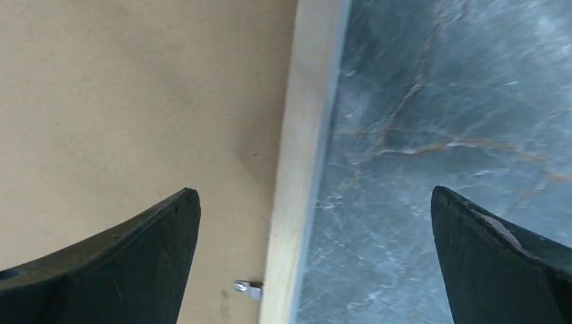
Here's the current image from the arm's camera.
the surface at (412, 150)-the surface at (130, 272) closer to camera - the surface at (130, 272)
